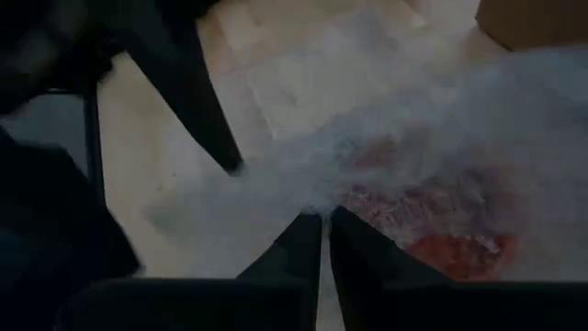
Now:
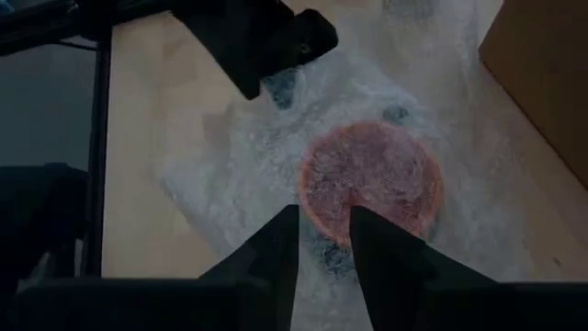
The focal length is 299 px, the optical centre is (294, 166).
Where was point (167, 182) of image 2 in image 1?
[168, 218]
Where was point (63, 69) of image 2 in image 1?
[52, 118]
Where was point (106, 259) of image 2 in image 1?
hidden
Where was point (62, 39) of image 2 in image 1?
[50, 89]
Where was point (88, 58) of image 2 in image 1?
[75, 102]
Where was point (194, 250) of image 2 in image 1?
hidden
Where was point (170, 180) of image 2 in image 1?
[170, 215]
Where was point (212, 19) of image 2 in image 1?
moved
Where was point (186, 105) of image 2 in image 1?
[176, 133]
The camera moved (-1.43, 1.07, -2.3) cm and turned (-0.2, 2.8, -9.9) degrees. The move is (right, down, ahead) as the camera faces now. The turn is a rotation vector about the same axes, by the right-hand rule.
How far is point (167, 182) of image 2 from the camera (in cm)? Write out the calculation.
Same point in image 1: (168, 218)
Lens distortion: small
With the camera's turn undone = (168, 218) rotated by (0.2, -2.8, 9.9) degrees = (143, 194)
Disparity in x = 143 − 167 = -24 px
Pixels from centre = 143 − 294 = -151 px
Depth = (focal length × move right − pixels from centre × move ahead) ÷ disparity = (299 × (-1.43) − (-151) × (-2.3)) ÷ (-24) = (-427.57 − 347.3) ÷ (-24) = -774.87 ÷ (-24) = 32.3 cm
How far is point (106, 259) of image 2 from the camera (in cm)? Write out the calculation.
Same point in image 1: hidden, so can't triangulate
Depth by eye ≈ 29.0 cm
